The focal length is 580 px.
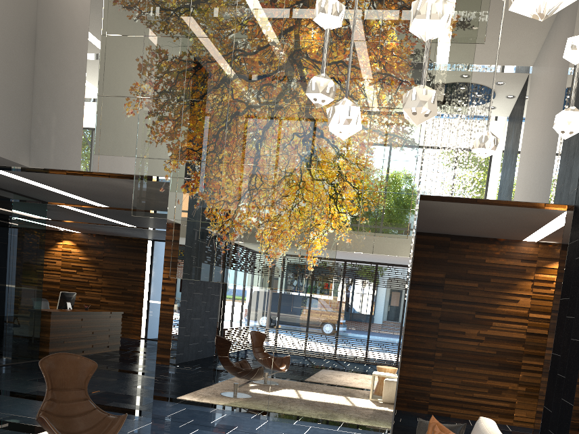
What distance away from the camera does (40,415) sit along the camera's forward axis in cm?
410

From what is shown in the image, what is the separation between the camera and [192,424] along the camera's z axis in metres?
6.45

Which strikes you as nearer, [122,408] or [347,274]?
[347,274]

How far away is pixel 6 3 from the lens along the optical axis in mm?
7116

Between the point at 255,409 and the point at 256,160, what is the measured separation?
2712 mm

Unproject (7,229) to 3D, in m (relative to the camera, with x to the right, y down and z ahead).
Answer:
(-4.48, 0.23, 9.62)

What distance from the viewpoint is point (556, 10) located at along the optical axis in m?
0.40

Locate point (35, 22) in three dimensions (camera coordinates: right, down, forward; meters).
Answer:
(-2.93, -2.16, 7.58)

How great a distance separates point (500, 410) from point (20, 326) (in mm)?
7981

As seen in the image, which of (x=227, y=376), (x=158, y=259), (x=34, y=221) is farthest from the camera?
(x=158, y=259)

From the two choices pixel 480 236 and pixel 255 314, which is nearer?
pixel 255 314

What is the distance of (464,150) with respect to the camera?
6.31 metres

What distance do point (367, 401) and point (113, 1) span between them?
473 centimetres

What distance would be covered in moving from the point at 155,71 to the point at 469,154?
3226 mm

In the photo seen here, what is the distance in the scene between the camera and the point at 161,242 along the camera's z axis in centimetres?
1673

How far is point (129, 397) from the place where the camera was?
773 centimetres

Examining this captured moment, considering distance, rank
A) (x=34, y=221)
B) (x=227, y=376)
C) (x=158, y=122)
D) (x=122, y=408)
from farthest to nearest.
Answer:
(x=34, y=221), (x=122, y=408), (x=227, y=376), (x=158, y=122)

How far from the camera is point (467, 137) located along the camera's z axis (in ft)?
20.8

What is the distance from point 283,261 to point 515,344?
483 cm

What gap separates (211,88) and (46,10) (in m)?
2.84

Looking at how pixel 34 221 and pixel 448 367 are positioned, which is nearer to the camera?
pixel 448 367

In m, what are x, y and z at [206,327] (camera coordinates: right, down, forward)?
(-0.96, 1.24, 6.62)

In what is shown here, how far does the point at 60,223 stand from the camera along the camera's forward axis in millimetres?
14561
